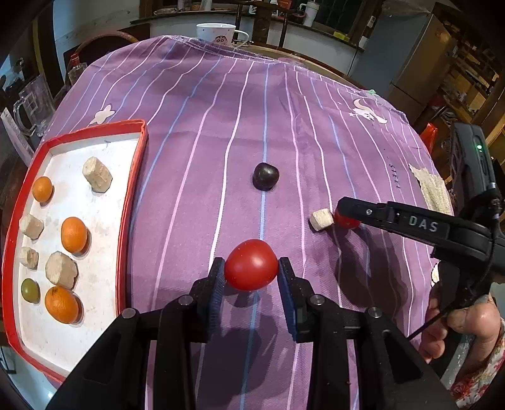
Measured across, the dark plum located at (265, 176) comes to 27 mm.
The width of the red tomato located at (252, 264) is 33 mm.
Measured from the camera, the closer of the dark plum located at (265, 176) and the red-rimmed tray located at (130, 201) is the red-rimmed tray.
